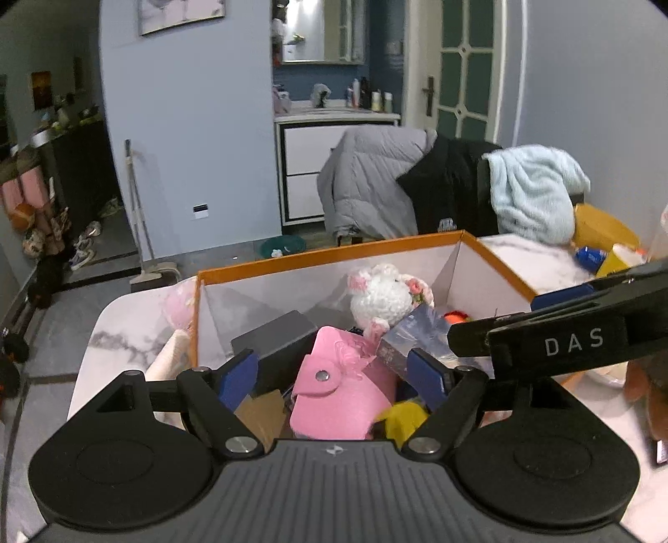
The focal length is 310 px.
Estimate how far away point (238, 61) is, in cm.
122.2
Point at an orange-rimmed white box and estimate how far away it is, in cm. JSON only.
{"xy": [325, 257], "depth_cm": 29.4}
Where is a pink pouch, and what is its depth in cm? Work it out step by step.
Position in the image: (338, 397)
Endpoints: (297, 374), (387, 408)
Size in the image = sqrt((387 - 297)^2 + (408 - 374)^2) = 96 px
Physical size ≈ 6.9 cm
Depth = focal length * physical size / size in the image = 310 * 6.9 / 96 = 22.3 cm
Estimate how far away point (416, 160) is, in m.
0.78
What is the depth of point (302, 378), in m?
0.21
